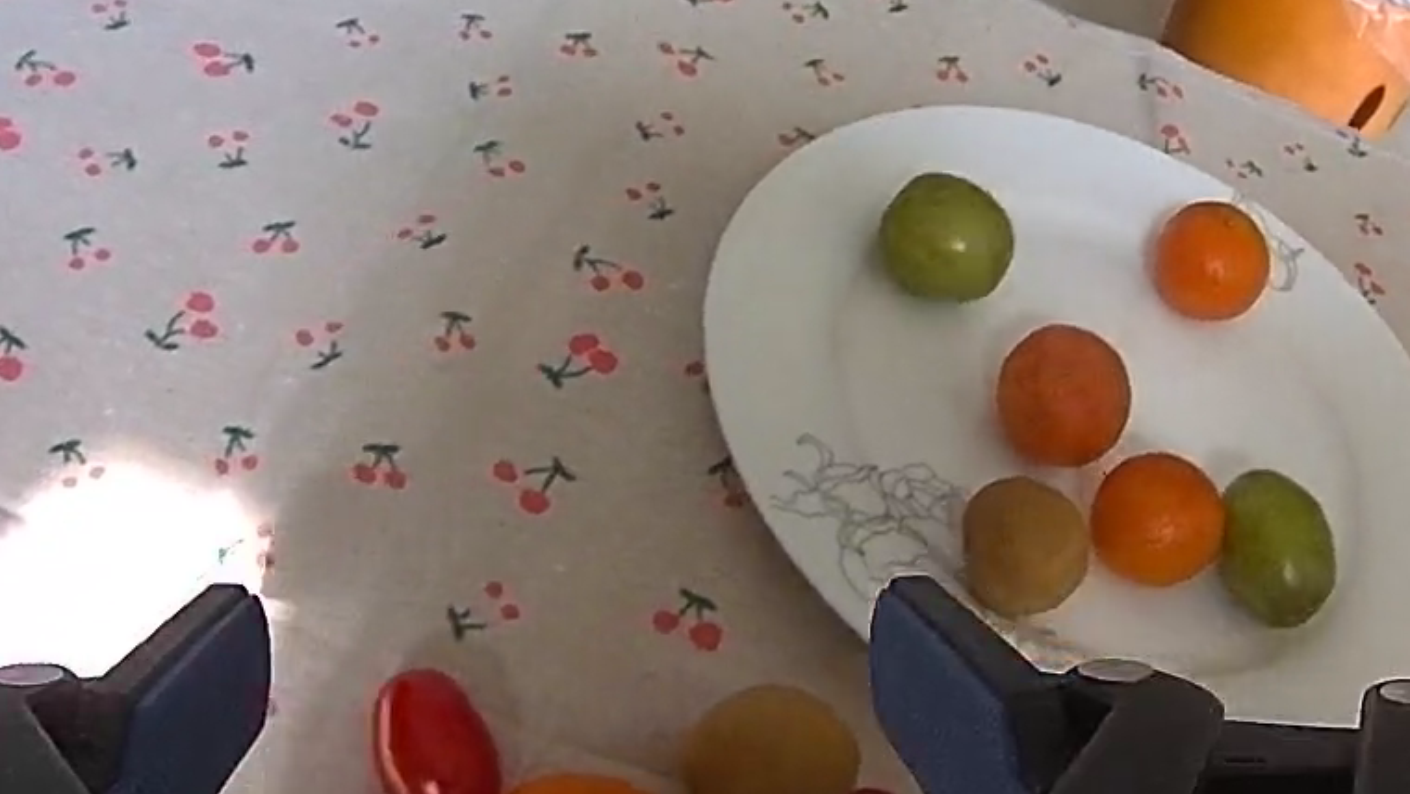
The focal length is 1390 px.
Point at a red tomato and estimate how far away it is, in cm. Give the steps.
Location: (435, 755)
Edge pixels: (379, 784), (489, 729)
Span in the image = √((489 - 379)² + (784 - 729)²) = 123 px
True span ≈ 2.1 cm
Distance = focal length · true span / span in the image = 1390 · 2.1 / 123 = 23.7 cm
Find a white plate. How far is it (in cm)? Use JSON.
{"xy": [767, 292], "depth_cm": 31.9}
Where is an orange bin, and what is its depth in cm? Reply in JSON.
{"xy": [1314, 28], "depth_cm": 75.5}
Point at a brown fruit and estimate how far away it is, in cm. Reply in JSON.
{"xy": [770, 755], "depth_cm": 22.4}
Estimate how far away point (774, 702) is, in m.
0.232
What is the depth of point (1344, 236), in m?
0.399
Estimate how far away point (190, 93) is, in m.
0.344
